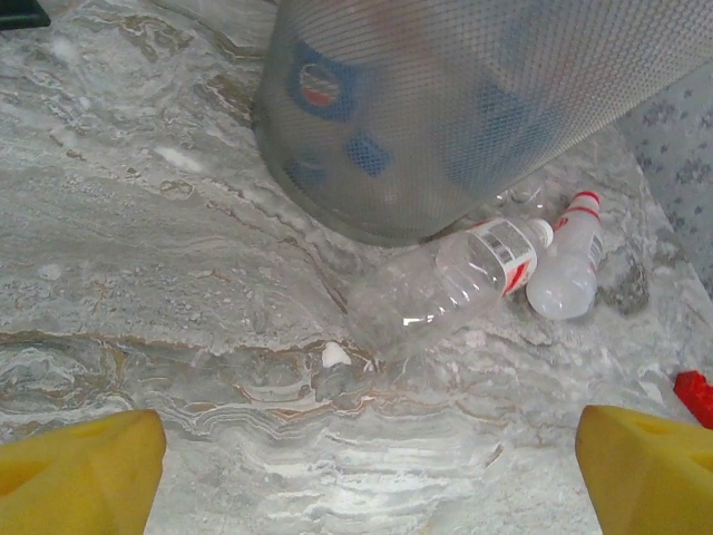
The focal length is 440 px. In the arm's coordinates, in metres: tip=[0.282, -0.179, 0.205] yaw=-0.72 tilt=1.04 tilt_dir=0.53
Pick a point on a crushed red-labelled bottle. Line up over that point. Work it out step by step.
Crushed red-labelled bottle: pixel (464, 276)
Going straight down, the gripper lands at: (208, 481)
Offset right in the image: about 0.142 m
Offset up in the image: about 0.132 m
Image right, in the arm's axes = (cos(yaw), sin(yaw)) = (cos(-0.72), sin(-0.72)) = (0.752, -0.659)
Image up, in the arm's axes = (-sin(yaw), cos(yaw)) = (0.659, 0.752)
Move = offset right * image right + offset up * image up = 0.142 * (0.752, -0.659) + 0.132 * (0.659, 0.752) = (0.194, 0.006) m
New position = tip + move = (0.282, -0.179) + (0.194, 0.006) = (0.476, -0.173) m
Length of the move = sqrt(0.194^2 + 0.006^2) = 0.194 m
Lined up before moving (within 0.02 m)? 0.194 >= 0.02, so no
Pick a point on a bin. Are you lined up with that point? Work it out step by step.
Bin: pixel (468, 101)
Going straight down, the gripper lands at: (208, 481)
Offset right in the image: about 0.082 m
Offset up in the image: about 0.185 m
Image right, in the arm's axes = (cos(yaw), sin(yaw)) = (cos(-0.72), sin(-0.72)) = (0.752, -0.659)
Image up, in the arm's axes = (-sin(yaw), cos(yaw)) = (0.659, 0.752)
Move = offset right * image right + offset up * image up = 0.082 * (0.752, -0.659) + 0.185 * (0.659, 0.752) = (0.184, 0.085) m
New position = tip + move = (0.282, -0.179) + (0.184, 0.085) = (0.466, -0.094) m
Length of the move = sqrt(0.184^2 + 0.085^2) = 0.203 m
Lined up (within 0.02 m)? 0.203 >= 0.02, so no
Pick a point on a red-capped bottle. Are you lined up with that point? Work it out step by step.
Red-capped bottle: pixel (566, 273)
Going straight down, the gripper lands at: (208, 481)
Offset right in the image: about 0.255 m
Offset up in the image: about 0.163 m
Image right, in the arm's axes = (cos(yaw), sin(yaw)) = (cos(-0.72), sin(-0.72)) = (0.752, -0.659)
Image up, in the arm's axes = (-sin(yaw), cos(yaw)) = (0.659, 0.752)
Move = offset right * image right + offset up * image up = 0.255 * (0.752, -0.659) + 0.163 * (0.659, 0.752) = (0.299, -0.045) m
New position = tip + move = (0.282, -0.179) + (0.299, -0.045) = (0.581, -0.224) m
Length of the move = sqrt(0.299^2 + (-0.045)^2) = 0.302 m
Lined up (within 0.02 m)? 0.302 >= 0.02, so no
